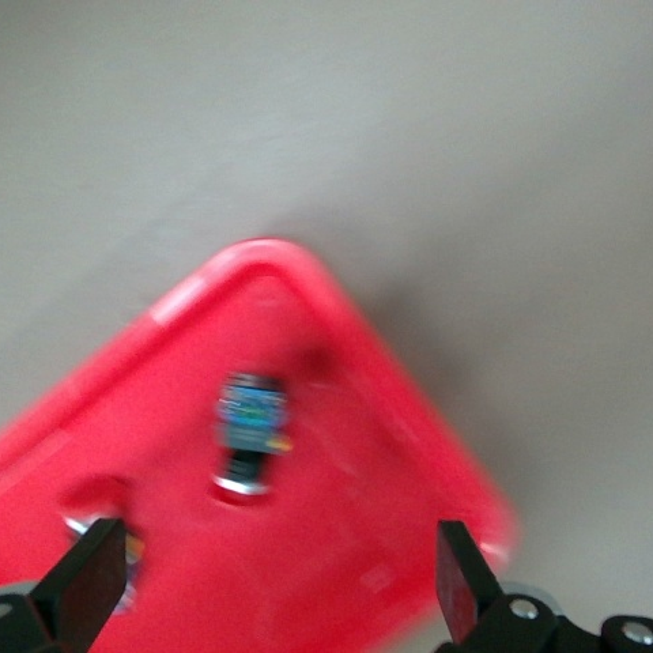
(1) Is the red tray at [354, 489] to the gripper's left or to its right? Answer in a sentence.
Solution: To reach the red tray at [354, 489], the hand has to go right.
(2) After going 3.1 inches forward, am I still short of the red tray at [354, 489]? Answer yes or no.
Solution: Yes
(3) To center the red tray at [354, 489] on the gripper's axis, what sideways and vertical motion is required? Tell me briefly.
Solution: Move the gripper 1.4 inches right and 2.3 inches down.
